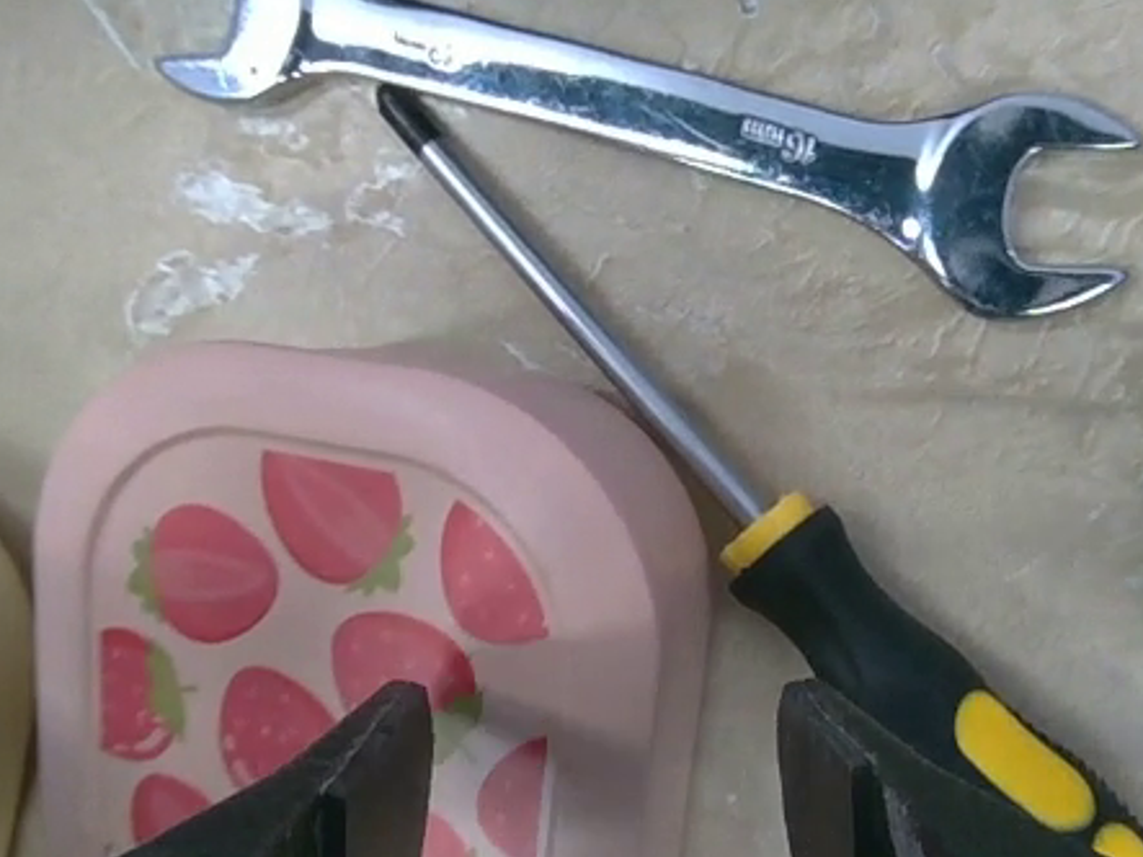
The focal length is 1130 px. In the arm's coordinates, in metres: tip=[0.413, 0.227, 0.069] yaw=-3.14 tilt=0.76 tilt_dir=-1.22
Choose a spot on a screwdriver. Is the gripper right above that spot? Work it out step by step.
Screwdriver: at (801, 579)
Going straight down, the gripper lands at: (607, 726)
Offset right in the picture ≈ 0.020 m
Offset up in the picture ≈ 0.016 m
Picture right, in the arm's axes = (cos(yaw), sin(yaw)) = (cos(-3.14), sin(-3.14)) = (-1.000, -0.002)
Picture up, in the arm's axes = (-sin(yaw), cos(yaw)) = (0.002, -1.000)
Move = offset right · picture right + offset up · picture up = 0.020 · (-1.000, -0.002) + 0.016 · (0.002, -1.000) = (-0.020, -0.016) m
Goal = tip + move = (0.413, 0.227) + (-0.020, -0.016) = (0.393, 0.211) m
Distance to move = √((-0.020)² + (-0.016)²) = 0.026 m
Lined up (within 0.02 m)? 0.026 ≥ 0.02, so no
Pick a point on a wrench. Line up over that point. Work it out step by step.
Wrench: at (914, 174)
Going straight down, the gripper lands at: (607, 726)
Offset right in the picture ≈ 0.035 m
Offset up in the picture ≈ 0.077 m
Picture right, in the arm's axes = (cos(yaw), sin(yaw)) = (cos(-3.14), sin(-3.14)) = (-1.000, -0.002)
Picture up, in the arm's axes = (-sin(yaw), cos(yaw)) = (0.002, -1.000)
Move = offset right · picture right + offset up · picture up = 0.035 · (-1.000, -0.002) + 0.077 · (0.002, -1.000) = (-0.035, -0.077) m
Goal = tip + move = (0.413, 0.227) + (-0.035, -0.077) = (0.378, 0.150) m
Distance to move = √((-0.035)² + (-0.077)²) = 0.085 m
Lined up before moving (within 0.02 m)? 0.085 ≥ 0.02, so no
